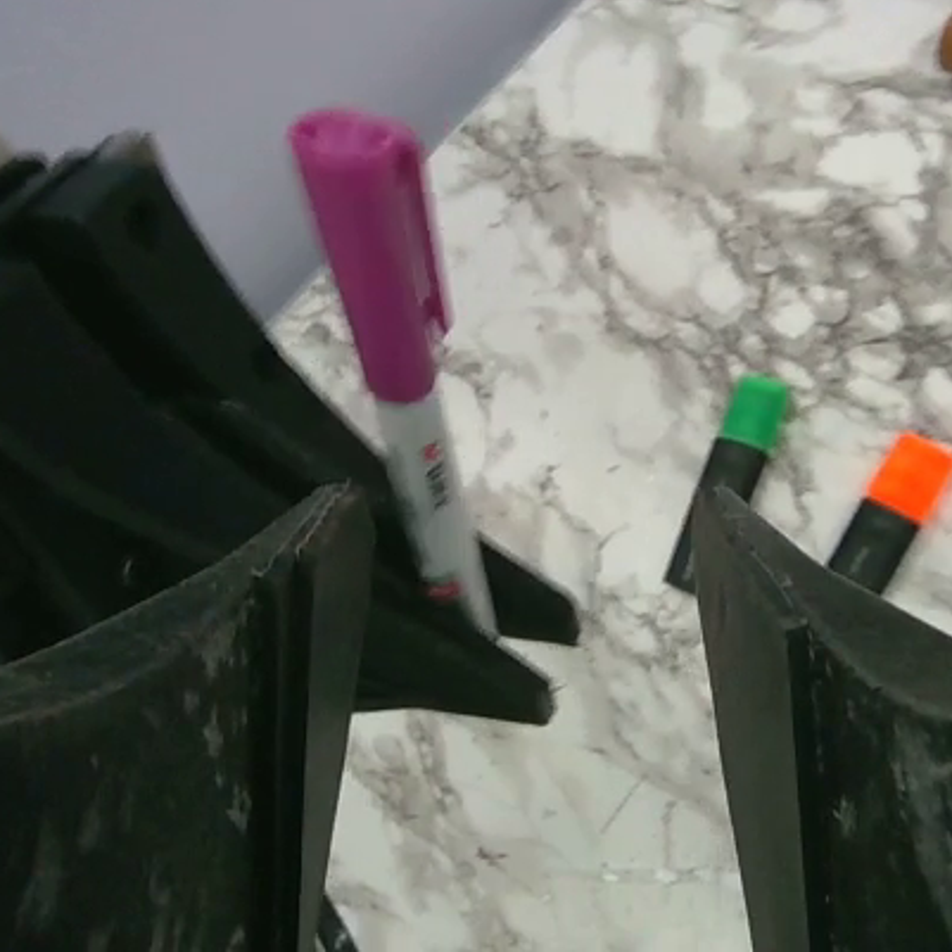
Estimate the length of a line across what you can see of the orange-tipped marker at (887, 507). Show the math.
Real size ≈ 2.4 cm
Opposite edges: (868, 497), (920, 525)
Size in pixels = √((920 − 868)² + (525 − 497)²) = 59 px
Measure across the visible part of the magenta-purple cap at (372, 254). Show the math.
Real size ≈ 1.3 cm
Opposite edges: (331, 267), (433, 236)
Size in pixels = √((433 − 331)² + (267 − 236)²) = 107 px
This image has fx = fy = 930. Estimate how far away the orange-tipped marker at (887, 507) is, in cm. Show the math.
Depth = focal length × real size / size in pixels = 930 × 2.4 / 59 = 37.8 cm
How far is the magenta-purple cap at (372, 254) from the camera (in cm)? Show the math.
Depth = focal length × real size / size in pixels = 930 × 1.3 / 107 = 11.3 cm
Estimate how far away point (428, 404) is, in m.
0.13
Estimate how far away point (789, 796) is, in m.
0.09
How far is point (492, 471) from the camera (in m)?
0.51
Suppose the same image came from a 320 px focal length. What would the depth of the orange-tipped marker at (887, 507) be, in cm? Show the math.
Depth = focal length × real size / size in pixels = 320 × 2.4 / 59 = 13.0 cm
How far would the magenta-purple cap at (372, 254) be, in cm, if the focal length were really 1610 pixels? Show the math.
Depth = focal length × real size / size in pixels = 1610 × 1.3 / 107 = 19.6 cm
